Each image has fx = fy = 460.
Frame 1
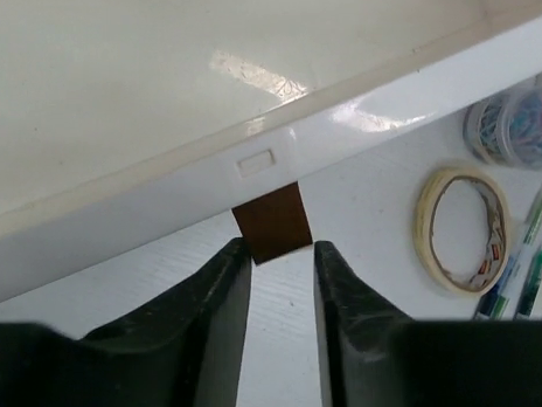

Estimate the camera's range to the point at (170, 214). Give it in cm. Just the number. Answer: 11.0
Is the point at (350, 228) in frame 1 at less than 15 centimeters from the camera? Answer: no
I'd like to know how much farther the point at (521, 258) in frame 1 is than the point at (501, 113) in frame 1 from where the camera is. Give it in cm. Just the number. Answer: 6.4
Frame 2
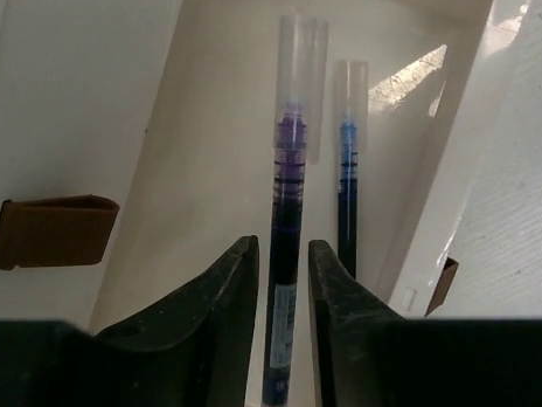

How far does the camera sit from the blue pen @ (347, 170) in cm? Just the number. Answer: 23.4
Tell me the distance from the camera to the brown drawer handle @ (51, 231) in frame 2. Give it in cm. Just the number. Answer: 13.8
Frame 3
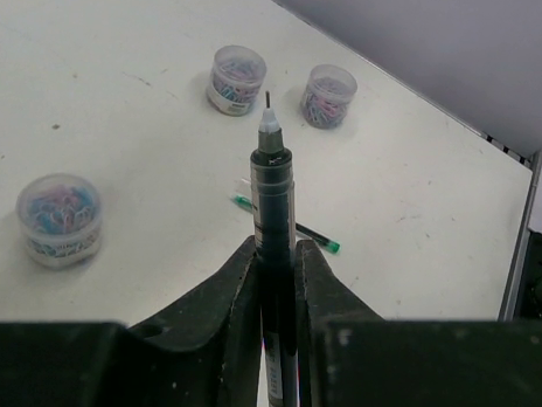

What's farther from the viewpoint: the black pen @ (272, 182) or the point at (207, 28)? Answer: point at (207, 28)
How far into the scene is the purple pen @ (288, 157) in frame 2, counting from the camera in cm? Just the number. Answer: 15.1
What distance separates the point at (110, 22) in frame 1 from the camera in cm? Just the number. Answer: 16.7
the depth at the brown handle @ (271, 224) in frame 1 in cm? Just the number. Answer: 13.3
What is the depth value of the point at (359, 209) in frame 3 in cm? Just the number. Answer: 50.7
